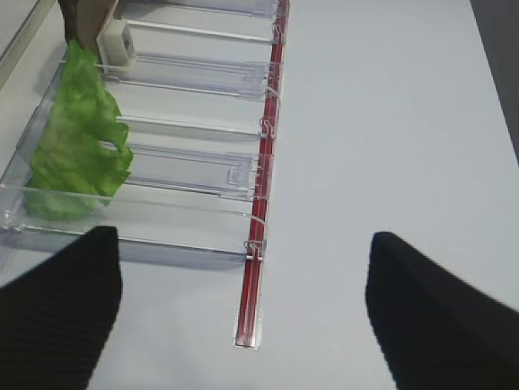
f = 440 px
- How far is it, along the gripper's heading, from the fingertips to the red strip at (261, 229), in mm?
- About 165 mm
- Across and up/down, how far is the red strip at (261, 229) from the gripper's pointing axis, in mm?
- Right 10 mm, then down 91 mm
